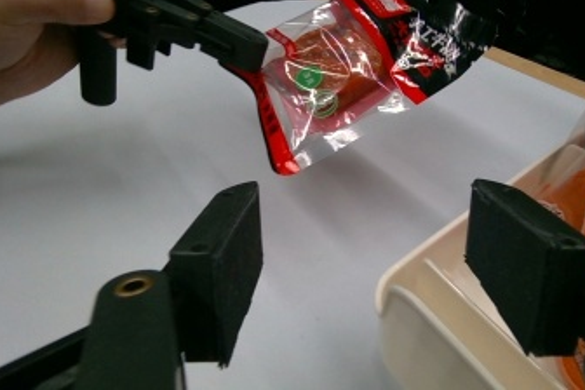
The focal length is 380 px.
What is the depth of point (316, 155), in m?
0.219
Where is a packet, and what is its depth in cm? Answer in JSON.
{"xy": [366, 54], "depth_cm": 23.7}
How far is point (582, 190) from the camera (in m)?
0.189
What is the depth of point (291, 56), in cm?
24.3
